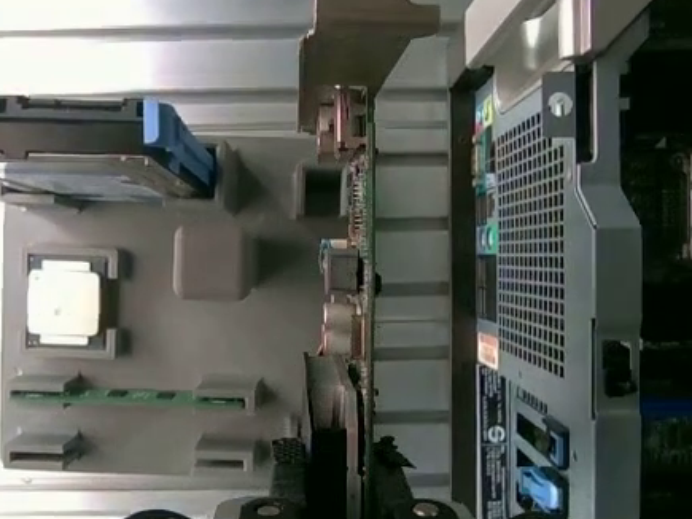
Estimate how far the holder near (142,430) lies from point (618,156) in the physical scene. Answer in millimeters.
around 300 mm

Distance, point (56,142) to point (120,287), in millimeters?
around 162 mm

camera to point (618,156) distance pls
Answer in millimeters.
around 239 mm

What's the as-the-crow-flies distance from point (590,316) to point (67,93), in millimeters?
around 327 mm

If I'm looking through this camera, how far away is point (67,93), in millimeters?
around 381 mm

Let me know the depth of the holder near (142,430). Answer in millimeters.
around 375 mm

